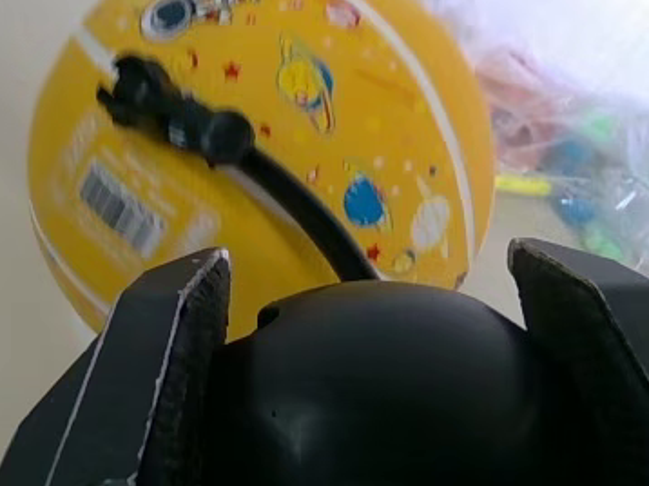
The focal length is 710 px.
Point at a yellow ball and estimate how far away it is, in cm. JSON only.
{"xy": [356, 87], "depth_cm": 20.3}
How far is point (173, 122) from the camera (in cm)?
17.7
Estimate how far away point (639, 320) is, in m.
0.07
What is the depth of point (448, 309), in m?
0.08
